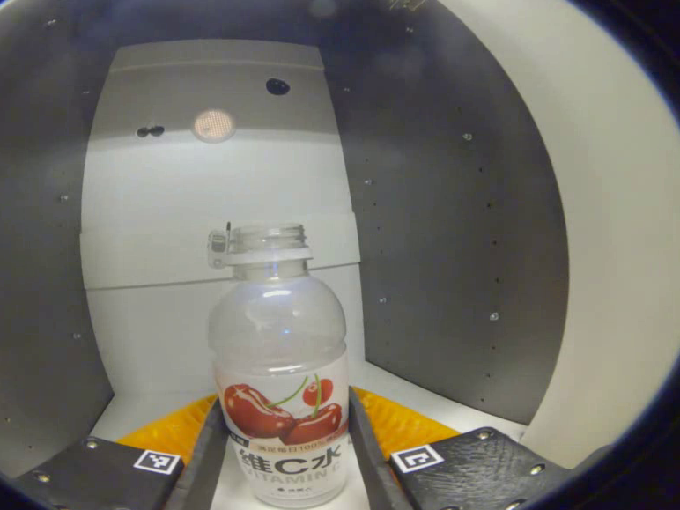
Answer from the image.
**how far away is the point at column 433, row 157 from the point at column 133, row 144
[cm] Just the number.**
34.9

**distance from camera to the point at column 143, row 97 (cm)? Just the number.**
24.9

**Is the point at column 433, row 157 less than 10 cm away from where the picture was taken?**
no

